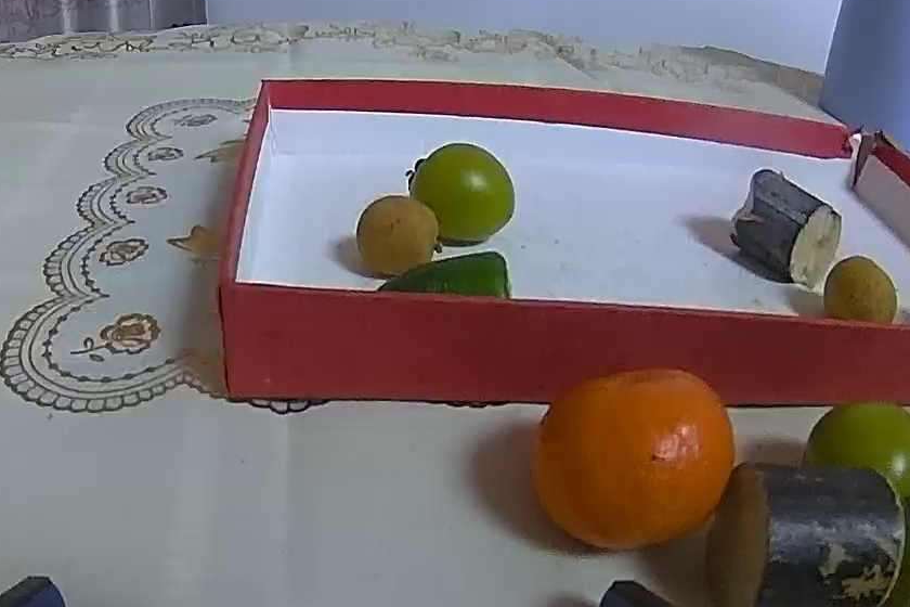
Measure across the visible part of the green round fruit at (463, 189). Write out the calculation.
Physical span ~ 3.5 cm
Edges: (436, 150), (494, 233)
Span in pixels = sqrt((494 - 436)**2 + (233 - 150)**2) = 101 px
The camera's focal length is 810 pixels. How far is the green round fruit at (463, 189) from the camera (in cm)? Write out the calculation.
Depth = focal length * physical span / span in pixels = 810 * 3.5 / 101 = 28.1 cm
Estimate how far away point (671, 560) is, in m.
0.169
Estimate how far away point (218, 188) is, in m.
0.329
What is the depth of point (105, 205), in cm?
31.6
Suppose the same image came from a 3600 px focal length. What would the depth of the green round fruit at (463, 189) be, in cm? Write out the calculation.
Depth = focal length * physical span / span in pixels = 3600 * 3.5 / 101 = 124.8 cm
